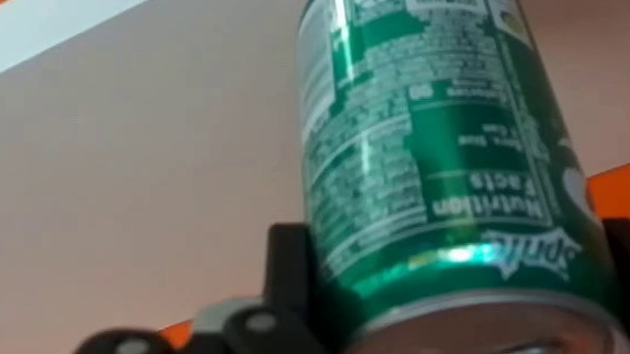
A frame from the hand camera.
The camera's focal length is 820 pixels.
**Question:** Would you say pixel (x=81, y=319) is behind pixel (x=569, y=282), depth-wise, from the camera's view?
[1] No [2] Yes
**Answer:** 2

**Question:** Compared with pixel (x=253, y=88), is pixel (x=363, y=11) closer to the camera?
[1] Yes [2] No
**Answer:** 1

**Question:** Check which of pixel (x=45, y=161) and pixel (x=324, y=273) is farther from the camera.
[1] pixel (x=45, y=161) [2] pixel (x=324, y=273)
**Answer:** 1

